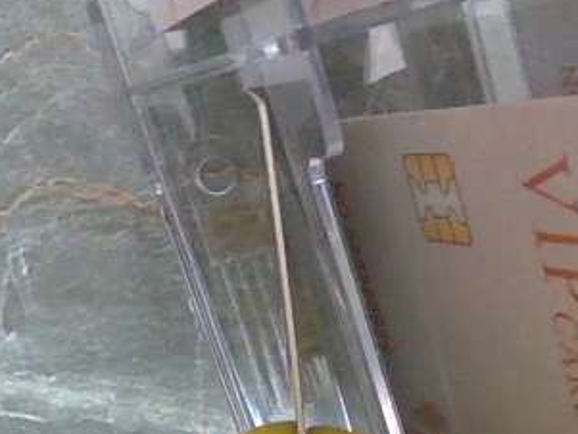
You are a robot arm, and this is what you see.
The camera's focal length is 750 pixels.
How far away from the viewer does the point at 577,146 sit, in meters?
0.062m
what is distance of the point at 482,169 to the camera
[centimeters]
7.3cm
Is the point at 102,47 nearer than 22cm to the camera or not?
yes
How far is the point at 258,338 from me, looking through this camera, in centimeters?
14.1cm
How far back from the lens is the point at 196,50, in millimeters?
130mm
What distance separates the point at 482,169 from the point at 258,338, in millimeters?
77mm
